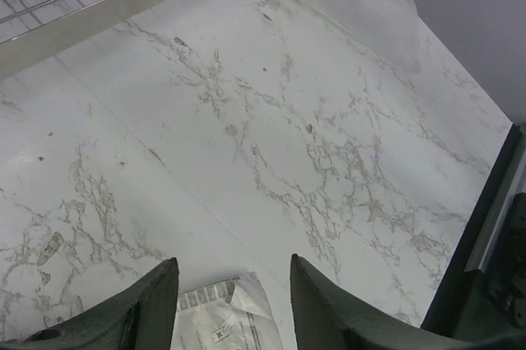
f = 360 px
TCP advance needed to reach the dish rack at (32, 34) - 15.2 cm
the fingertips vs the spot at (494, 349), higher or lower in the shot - higher
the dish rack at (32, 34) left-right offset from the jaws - left 12.6 cm
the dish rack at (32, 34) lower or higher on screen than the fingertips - higher
